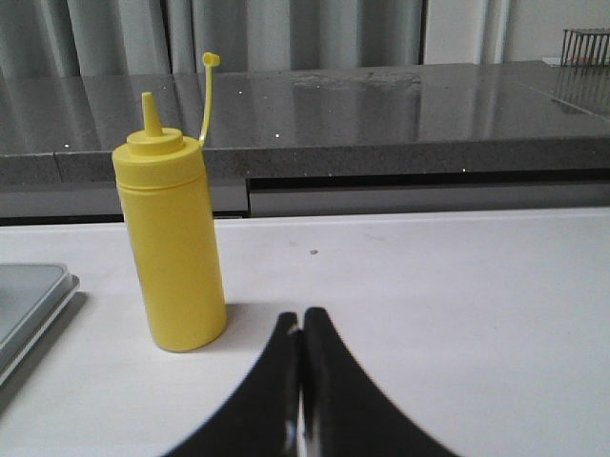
The width of the bottle located at 159,167 is 60 mm.
The object referred to as the bottle located at 159,167 is roughly 199 mm long.
